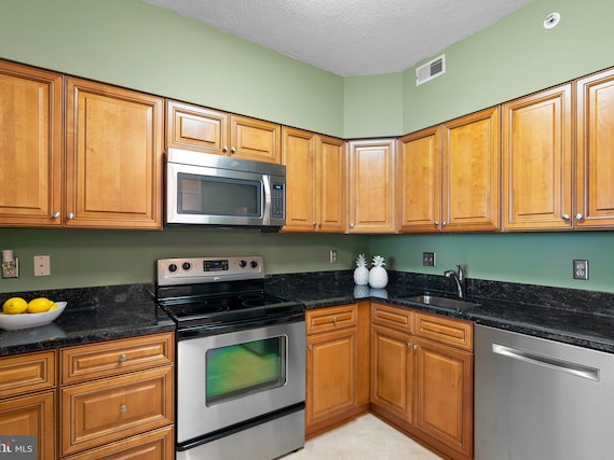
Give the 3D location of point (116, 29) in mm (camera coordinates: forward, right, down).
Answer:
(1906, -1061, -1115)

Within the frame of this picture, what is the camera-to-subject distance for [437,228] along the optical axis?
248cm

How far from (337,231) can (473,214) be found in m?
1.00

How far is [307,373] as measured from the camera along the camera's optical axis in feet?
7.37

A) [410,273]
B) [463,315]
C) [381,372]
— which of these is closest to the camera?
[463,315]

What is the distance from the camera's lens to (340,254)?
3195 mm

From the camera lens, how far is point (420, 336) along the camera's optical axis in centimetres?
218

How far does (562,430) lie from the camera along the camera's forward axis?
1523mm

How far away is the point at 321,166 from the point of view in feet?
8.87

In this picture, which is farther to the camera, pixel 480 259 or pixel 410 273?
pixel 410 273

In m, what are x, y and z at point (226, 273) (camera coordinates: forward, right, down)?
(2.49, -0.59, 0.31)

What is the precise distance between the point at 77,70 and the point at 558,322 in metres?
2.77

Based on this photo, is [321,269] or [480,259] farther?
[321,269]

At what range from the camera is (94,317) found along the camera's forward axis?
1.78m

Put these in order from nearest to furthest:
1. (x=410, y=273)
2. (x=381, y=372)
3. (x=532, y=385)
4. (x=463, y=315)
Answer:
1. (x=532, y=385)
2. (x=463, y=315)
3. (x=381, y=372)
4. (x=410, y=273)

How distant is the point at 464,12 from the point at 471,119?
2.09ft

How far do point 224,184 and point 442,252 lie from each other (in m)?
1.79

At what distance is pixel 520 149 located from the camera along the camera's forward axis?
2.00 m

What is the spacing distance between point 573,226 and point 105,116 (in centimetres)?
254

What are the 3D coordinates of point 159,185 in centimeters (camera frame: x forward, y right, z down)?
(201, -87, -26)

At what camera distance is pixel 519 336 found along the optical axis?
1.68 metres

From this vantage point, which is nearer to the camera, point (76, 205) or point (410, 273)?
point (76, 205)

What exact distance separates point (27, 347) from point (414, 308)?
2.00 meters
